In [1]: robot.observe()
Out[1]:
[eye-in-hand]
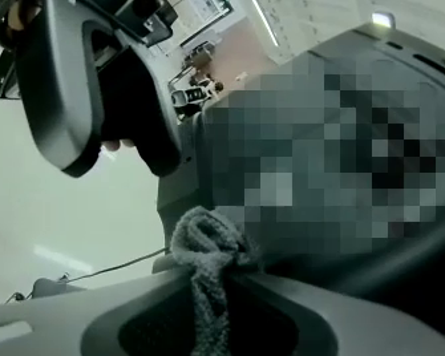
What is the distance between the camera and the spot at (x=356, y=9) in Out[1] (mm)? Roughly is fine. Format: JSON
{"answer_mm": 1419}
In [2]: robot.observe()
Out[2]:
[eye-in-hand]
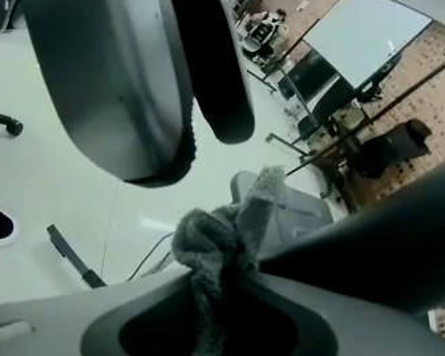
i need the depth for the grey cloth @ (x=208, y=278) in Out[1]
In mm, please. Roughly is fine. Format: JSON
{"answer_mm": 92}
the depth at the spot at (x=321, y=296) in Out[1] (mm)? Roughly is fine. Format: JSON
{"answer_mm": 68}
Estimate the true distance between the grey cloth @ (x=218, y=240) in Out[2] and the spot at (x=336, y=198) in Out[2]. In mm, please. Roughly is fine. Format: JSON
{"answer_mm": 2449}
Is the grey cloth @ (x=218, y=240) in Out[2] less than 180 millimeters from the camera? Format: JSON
{"answer": true}
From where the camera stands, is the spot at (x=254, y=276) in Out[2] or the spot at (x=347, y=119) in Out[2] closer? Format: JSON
{"answer": "spot at (x=254, y=276) in Out[2]"}
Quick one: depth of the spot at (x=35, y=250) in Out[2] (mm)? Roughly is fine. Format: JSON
{"answer_mm": 497}
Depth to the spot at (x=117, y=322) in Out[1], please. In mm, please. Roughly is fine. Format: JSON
{"answer_mm": 54}
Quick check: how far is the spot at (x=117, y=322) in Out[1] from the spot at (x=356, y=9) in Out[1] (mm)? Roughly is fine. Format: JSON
{"answer_mm": 2593}
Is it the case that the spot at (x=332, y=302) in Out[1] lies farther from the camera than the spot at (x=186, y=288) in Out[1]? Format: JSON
{"answer": false}
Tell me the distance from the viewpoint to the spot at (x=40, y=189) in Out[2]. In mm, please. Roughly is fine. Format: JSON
{"answer_mm": 583}
